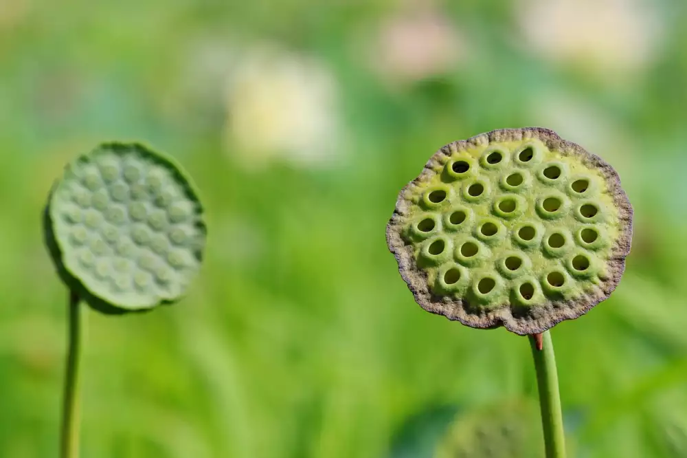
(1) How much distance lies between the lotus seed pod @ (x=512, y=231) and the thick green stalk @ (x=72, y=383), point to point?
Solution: 23.6 centimetres
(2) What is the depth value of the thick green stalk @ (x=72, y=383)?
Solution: 64.3 centimetres
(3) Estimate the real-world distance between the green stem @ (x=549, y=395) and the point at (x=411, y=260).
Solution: 8.5 centimetres
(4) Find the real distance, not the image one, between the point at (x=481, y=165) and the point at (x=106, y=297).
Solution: 20.4 centimetres
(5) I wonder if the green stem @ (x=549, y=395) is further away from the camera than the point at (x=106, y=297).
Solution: no
